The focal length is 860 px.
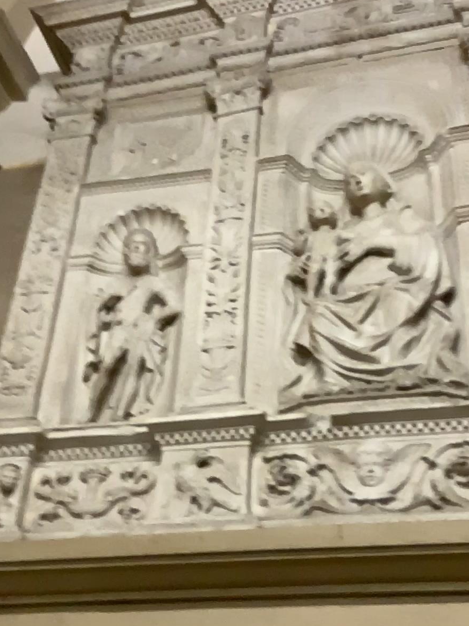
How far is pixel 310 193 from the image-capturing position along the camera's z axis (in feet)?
8.24

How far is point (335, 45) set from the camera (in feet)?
9.35

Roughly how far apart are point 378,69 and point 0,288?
4.61 ft

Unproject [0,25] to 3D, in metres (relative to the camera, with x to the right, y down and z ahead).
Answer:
(-0.88, -1.07, 3.29)

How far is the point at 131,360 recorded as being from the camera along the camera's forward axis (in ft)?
7.55

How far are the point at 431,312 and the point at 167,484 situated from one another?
2.53 ft

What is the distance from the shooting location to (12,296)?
258 cm

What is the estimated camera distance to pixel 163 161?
275 centimetres

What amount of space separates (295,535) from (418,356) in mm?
584

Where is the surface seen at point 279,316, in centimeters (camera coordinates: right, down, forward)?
(12, 1, 224)

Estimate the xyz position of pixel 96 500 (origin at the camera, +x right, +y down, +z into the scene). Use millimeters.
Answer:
(-331, 447, 2024)

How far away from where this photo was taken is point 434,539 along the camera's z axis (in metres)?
1.63

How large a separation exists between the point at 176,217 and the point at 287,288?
0.48 meters

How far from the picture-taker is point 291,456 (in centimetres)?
194

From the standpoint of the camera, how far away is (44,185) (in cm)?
276

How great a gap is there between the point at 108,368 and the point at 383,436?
79 cm

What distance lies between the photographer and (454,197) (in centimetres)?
236
